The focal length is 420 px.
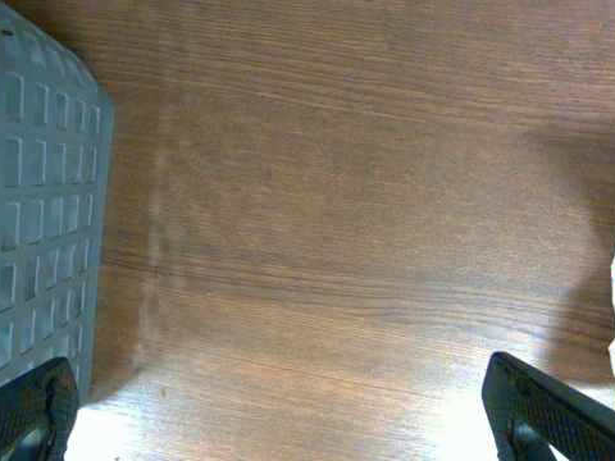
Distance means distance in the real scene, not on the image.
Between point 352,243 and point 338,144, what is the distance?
0.279 feet

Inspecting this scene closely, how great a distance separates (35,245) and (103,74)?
0.181m

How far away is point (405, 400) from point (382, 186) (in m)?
0.189

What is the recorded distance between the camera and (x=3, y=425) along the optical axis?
0.069m

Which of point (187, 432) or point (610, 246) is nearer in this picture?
point (610, 246)

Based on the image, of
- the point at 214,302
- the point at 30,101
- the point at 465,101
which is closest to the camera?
the point at 30,101

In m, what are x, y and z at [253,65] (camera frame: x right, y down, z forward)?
(-0.046, -0.139, 0.349)

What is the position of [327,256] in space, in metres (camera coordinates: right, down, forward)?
(0.016, 0.023, 0.362)

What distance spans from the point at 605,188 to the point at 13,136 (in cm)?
41.5

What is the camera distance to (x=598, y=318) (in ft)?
1.147

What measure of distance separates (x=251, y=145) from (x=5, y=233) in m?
0.195

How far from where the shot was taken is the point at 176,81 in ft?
1.166

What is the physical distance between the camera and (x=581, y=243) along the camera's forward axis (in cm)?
34.5

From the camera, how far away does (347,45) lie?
34.2cm

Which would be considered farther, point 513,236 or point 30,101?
point 513,236

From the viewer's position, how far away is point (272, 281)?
0.368 m

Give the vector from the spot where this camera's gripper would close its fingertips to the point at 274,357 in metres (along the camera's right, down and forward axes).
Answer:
(-0.024, 0.081, 0.281)

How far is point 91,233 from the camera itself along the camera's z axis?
1.124 feet

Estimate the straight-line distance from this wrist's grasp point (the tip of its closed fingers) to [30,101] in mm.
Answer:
234

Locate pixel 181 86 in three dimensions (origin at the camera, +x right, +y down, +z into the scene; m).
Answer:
(-0.110, -0.125, 0.355)

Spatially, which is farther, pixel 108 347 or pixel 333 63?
pixel 108 347

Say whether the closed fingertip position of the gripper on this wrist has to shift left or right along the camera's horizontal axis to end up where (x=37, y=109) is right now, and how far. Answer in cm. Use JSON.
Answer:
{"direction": "left", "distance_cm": 15.6}

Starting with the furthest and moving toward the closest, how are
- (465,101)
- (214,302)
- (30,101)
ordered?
(214,302) → (465,101) → (30,101)

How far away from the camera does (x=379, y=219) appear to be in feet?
1.164

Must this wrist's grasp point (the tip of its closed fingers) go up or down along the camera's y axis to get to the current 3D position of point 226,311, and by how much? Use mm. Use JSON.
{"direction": "down", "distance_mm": 40}

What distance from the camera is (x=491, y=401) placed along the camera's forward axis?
0.313 feet
